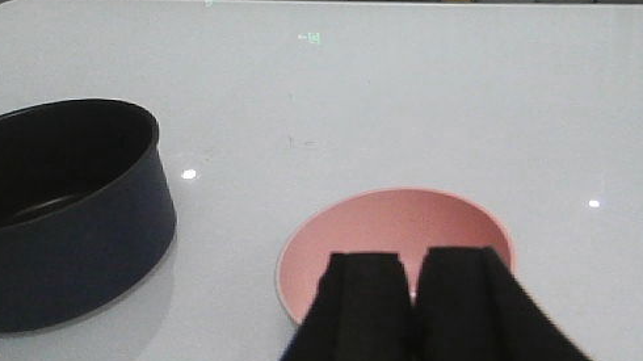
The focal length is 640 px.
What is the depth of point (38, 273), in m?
0.398
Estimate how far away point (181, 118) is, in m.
0.671
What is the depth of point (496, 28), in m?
0.819
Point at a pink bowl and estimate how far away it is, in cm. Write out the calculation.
Position in the image: (402, 223)
Edge pixels: (276, 271), (493, 219)
Apparent size = √((493 - 276)² + (271 - 219)²) = 223 px
Actual size ≈ 13.6 cm
Distance from the camera = focal length · actual size / apparent size = 640 · 13.6 / 223 = 39.0 cm
